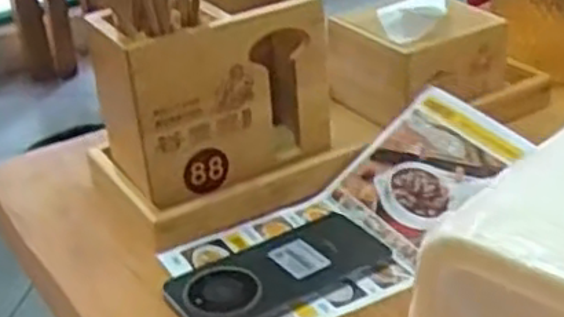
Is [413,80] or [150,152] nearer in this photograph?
[150,152]

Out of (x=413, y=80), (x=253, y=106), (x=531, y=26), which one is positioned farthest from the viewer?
(x=531, y=26)

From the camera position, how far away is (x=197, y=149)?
67.0 centimetres

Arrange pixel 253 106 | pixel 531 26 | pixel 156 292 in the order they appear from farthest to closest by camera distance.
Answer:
pixel 531 26
pixel 253 106
pixel 156 292

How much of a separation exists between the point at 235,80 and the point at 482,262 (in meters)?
0.303

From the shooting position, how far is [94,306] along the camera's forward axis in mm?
604

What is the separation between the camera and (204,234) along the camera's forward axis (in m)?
0.668

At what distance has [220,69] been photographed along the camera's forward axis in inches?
25.52

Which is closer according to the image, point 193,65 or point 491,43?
point 193,65

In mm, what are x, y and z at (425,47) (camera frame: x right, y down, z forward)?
(125, -96, 745)

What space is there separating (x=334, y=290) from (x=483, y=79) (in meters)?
0.295

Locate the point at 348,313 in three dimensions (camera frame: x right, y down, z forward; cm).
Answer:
(4.6, 10.7, 58.6)

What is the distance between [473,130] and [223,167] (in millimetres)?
201

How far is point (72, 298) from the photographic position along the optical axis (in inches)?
24.44

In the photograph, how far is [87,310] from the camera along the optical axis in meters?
0.602

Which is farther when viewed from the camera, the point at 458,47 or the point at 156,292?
the point at 458,47

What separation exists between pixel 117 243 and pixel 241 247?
10.2 cm

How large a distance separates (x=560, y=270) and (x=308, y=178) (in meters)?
0.347

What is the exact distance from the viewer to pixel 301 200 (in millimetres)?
708

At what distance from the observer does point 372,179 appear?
2.297ft

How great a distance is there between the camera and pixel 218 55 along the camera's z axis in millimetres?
643

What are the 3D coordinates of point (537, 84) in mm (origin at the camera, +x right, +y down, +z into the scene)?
(246, -71, 828)

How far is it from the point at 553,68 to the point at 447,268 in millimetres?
530
